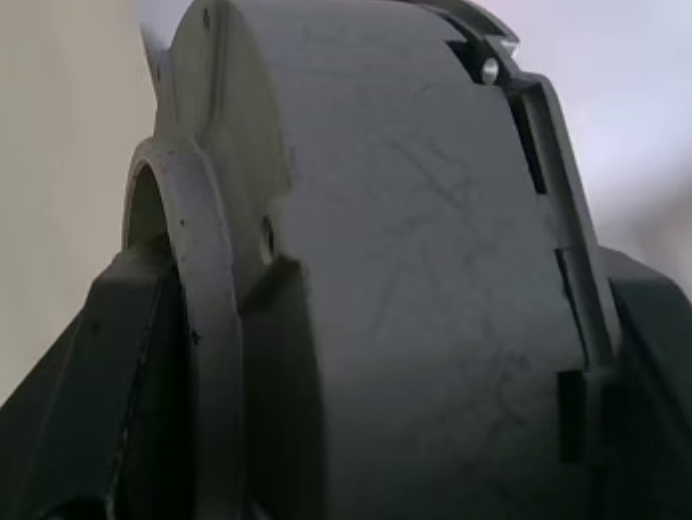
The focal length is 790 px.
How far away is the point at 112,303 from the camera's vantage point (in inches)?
2.94

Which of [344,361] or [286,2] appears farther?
[286,2]

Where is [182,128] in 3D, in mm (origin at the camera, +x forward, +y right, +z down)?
(100, -21, -17)

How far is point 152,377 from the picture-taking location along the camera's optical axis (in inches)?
2.73

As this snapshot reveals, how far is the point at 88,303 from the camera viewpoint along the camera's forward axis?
76 mm

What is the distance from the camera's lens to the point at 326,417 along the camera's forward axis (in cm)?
6.5

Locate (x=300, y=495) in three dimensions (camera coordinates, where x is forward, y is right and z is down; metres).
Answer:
(0.069, -0.004, 0.020)

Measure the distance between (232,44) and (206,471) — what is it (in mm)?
44

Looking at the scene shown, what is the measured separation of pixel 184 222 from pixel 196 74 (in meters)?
0.024

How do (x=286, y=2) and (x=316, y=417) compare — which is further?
(x=286, y=2)

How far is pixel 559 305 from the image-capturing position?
72mm

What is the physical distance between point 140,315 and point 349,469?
0.024m

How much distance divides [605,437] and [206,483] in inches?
1.45

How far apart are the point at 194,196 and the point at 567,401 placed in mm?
42

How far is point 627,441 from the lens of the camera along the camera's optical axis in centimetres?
7.1

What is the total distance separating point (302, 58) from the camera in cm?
7.8

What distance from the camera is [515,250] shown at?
73mm

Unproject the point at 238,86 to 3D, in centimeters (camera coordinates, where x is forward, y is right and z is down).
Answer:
(8.2, -1.1, -1.8)

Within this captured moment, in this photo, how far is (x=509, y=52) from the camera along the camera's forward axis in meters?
0.086
